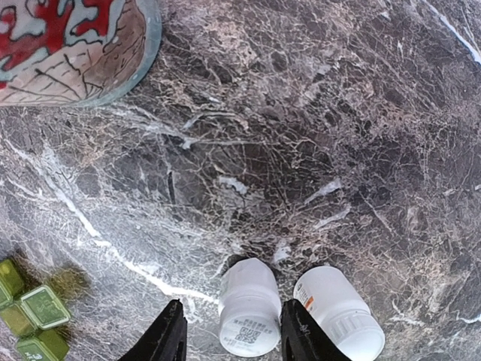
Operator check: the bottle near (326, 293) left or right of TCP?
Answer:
Right
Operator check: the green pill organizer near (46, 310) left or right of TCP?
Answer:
Left
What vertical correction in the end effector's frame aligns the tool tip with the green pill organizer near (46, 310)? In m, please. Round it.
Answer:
0.04 m down
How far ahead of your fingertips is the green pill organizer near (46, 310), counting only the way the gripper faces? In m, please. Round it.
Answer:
0.01 m
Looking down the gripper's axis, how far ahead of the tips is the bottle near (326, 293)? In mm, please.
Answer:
16 mm
